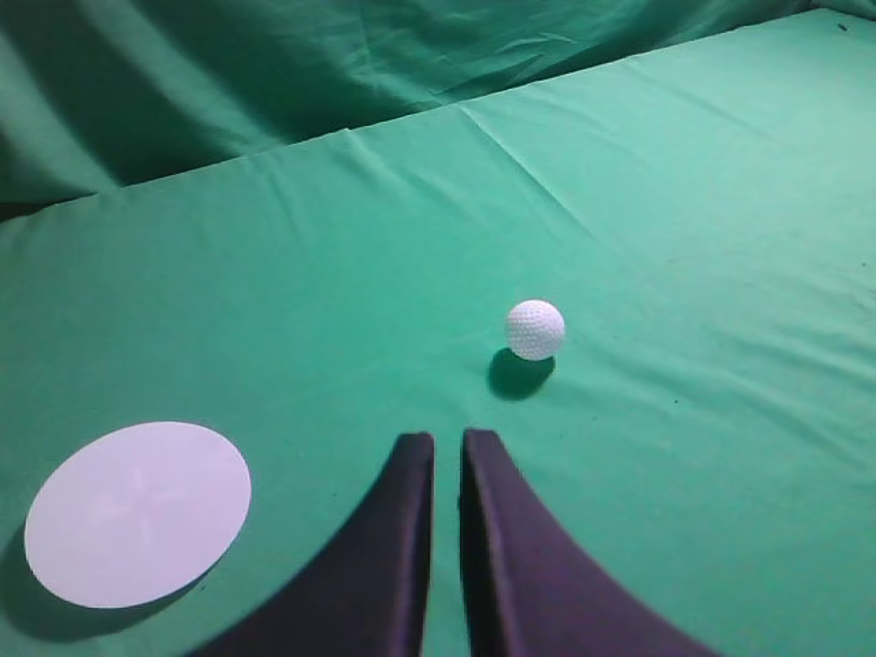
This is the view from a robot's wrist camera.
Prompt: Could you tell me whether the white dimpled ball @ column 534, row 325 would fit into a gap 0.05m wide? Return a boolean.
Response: True

